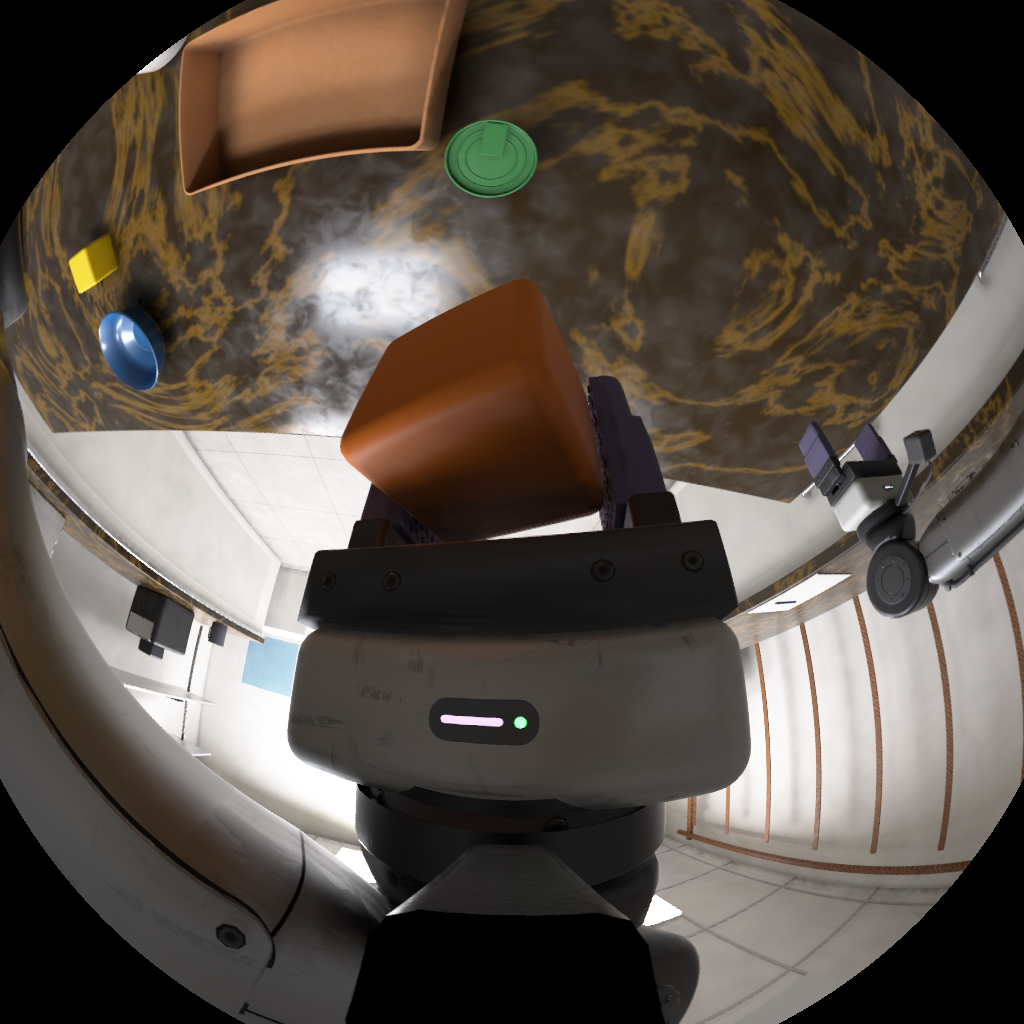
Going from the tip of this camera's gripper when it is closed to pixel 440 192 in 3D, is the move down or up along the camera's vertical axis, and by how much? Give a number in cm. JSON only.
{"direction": "up", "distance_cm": 24.5}

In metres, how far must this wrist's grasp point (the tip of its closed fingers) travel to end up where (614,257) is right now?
0.263

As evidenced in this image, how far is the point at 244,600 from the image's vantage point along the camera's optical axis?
7.748ft

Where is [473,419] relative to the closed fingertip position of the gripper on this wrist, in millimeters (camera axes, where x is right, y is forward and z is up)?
(-9, -67, -16)

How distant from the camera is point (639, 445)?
0.282ft

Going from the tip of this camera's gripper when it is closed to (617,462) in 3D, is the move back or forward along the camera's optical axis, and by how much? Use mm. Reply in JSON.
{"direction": "back", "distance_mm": 42}

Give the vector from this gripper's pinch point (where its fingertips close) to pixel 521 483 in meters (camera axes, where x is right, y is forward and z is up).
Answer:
(0.000, -0.051, -0.026)

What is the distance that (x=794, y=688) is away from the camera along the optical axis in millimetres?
2051

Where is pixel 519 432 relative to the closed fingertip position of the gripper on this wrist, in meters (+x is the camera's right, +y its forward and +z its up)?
(0.000, -0.064, -0.017)

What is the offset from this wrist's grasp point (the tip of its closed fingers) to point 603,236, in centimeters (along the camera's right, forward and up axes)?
(8.2, 11.3, 21.9)

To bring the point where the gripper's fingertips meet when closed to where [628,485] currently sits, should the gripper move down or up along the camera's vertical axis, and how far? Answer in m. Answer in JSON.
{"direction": "down", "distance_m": 0.026}

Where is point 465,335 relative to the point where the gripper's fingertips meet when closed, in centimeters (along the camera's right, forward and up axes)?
(-1.2, -6.0, 0.5)

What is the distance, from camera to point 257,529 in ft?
8.283

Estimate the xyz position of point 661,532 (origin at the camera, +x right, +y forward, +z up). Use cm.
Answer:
(3.0, 6.4, -0.4)

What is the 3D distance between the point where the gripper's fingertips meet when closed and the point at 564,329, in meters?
0.265

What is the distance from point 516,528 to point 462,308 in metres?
0.060

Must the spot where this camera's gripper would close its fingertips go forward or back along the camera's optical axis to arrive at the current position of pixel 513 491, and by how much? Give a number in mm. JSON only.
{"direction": "back", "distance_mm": 49}

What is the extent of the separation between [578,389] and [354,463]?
0.199 ft

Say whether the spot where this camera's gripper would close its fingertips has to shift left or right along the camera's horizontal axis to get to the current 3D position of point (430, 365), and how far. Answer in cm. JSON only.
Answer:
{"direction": "left", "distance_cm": 1.9}
